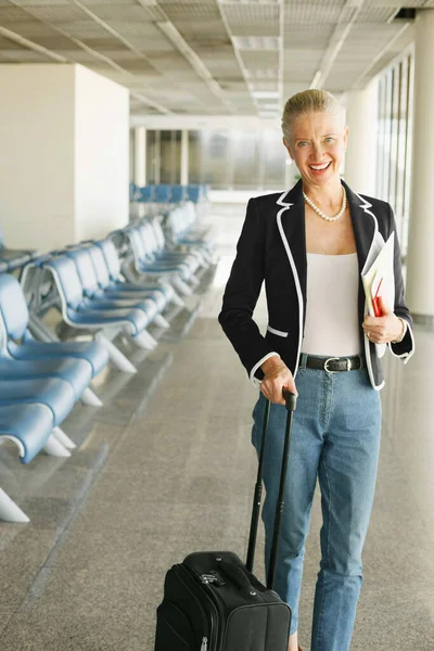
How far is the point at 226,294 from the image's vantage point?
2324 millimetres

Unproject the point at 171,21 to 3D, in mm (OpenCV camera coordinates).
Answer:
(-394, -2660, 8188)

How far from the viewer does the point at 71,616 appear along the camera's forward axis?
292cm

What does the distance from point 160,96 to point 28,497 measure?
14.5 metres

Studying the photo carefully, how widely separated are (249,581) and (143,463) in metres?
2.47

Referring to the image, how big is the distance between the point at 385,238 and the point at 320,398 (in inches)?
16.6

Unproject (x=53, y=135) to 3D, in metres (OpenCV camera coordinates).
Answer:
(-1.91, -2.22, 10.93)

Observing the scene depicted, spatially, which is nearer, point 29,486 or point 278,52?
point 29,486

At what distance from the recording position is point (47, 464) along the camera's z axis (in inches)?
174

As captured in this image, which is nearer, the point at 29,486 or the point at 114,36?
the point at 29,486

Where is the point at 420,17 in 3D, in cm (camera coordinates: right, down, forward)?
(187, -283, 861)

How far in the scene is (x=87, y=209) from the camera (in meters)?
11.7

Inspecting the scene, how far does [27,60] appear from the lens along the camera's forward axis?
1072 cm

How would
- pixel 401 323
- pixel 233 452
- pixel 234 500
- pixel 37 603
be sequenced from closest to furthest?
pixel 401 323 → pixel 37 603 → pixel 234 500 → pixel 233 452

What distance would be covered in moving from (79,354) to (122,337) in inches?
112

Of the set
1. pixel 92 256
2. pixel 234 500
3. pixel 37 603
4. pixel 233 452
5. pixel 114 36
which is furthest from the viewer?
pixel 114 36

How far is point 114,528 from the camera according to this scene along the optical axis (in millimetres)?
3670

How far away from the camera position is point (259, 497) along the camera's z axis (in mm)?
2266

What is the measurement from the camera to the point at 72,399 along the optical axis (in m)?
4.09

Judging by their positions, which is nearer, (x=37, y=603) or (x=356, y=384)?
(x=356, y=384)

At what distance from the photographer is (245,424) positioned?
17.4ft

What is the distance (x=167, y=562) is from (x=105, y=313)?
321 centimetres

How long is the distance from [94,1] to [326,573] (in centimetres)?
602
